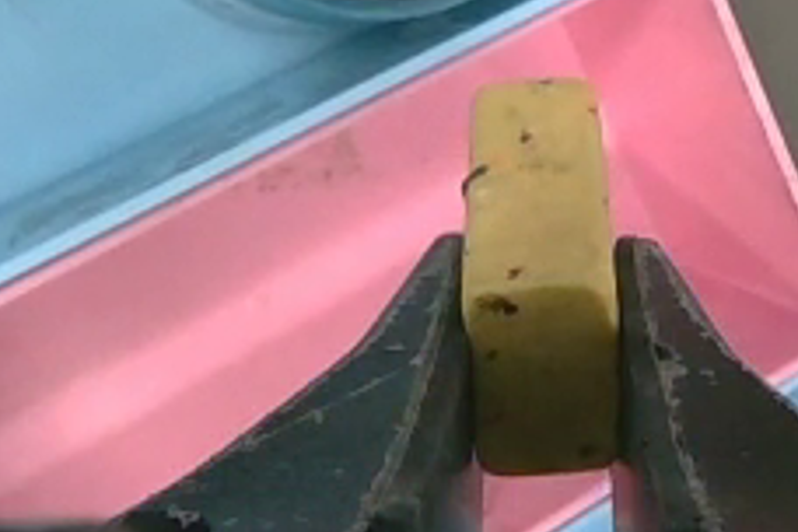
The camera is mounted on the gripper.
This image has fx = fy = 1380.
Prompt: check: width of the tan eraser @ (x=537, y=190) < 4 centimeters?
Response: Yep.

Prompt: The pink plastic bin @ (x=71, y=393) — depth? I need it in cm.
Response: 24.9 centimeters.

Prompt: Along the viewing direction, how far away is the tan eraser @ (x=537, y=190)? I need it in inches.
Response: 5.5 inches.

